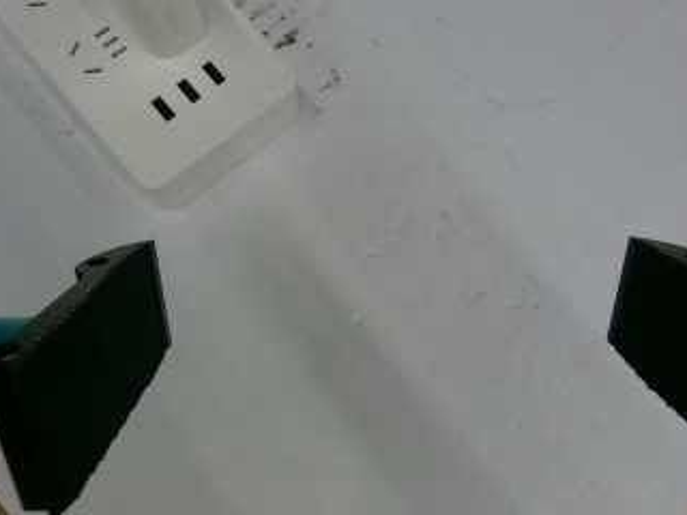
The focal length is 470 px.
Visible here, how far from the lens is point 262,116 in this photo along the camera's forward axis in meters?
0.212

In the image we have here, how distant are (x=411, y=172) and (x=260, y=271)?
0.300 ft

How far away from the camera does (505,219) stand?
242mm

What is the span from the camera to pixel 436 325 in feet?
0.750

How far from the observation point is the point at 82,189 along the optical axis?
0.223 m

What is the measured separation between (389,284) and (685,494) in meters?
0.176

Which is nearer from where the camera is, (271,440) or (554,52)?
(271,440)

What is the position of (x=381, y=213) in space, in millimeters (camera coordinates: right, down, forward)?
(19, -22, 236)

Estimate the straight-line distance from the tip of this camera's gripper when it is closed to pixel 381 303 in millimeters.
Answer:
117

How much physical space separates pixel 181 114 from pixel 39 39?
0.238 feet

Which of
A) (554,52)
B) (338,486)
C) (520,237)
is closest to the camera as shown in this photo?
(338,486)

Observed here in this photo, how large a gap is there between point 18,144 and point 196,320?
0.404ft

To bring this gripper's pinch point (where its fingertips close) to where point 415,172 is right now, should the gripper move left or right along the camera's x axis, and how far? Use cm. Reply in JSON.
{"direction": "right", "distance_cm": 2.9}

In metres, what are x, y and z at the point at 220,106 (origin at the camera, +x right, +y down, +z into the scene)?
(-0.055, -0.067, 0.207)

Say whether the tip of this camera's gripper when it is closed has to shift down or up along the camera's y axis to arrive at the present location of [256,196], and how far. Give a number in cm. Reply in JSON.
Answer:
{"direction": "up", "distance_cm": 3.7}

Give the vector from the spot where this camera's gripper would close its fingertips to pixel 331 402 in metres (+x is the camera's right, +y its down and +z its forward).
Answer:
(-0.014, 0.061, 0.105)

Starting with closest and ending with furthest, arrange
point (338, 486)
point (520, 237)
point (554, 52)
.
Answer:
point (338, 486), point (520, 237), point (554, 52)

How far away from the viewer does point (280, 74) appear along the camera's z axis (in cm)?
21.3

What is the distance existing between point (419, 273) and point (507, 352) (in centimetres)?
5.8

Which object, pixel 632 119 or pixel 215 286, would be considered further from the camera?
pixel 632 119

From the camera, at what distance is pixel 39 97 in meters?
0.229

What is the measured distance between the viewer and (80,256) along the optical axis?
0.218 metres

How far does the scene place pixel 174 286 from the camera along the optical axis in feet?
0.719

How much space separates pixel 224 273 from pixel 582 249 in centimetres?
18.3

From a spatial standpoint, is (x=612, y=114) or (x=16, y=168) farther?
(x=612, y=114)

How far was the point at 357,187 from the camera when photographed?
0.777ft

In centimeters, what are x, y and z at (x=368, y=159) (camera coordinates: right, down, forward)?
(1.3, -5.0, 24.0)
